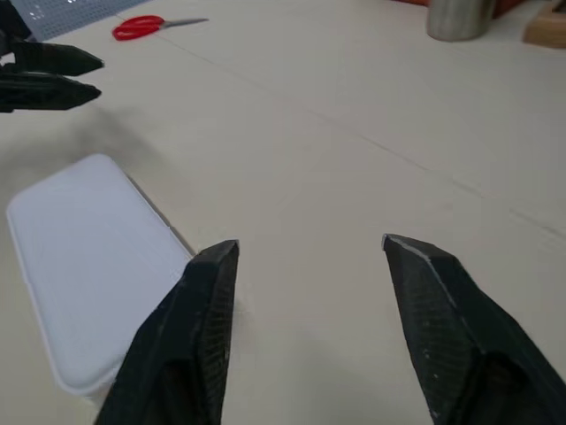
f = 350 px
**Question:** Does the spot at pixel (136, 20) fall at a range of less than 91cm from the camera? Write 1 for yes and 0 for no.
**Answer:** 1

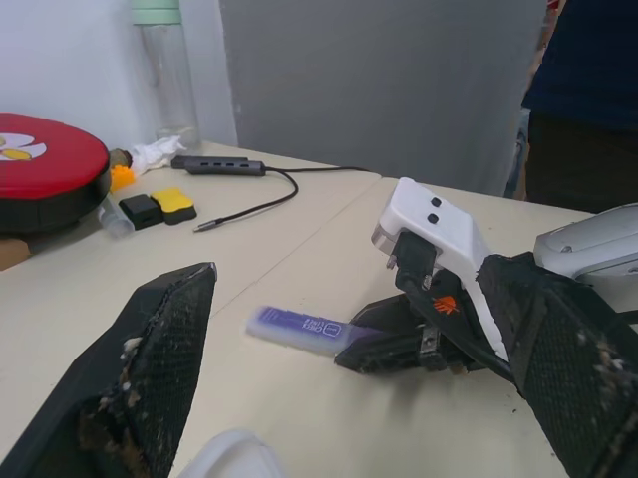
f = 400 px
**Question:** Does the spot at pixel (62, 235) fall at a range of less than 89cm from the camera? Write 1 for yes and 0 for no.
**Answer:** 1

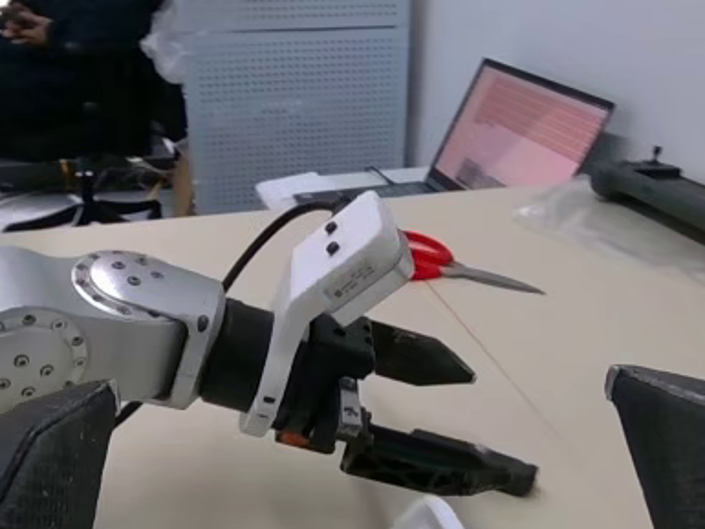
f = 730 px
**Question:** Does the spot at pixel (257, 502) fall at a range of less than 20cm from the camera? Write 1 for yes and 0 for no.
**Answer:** 0

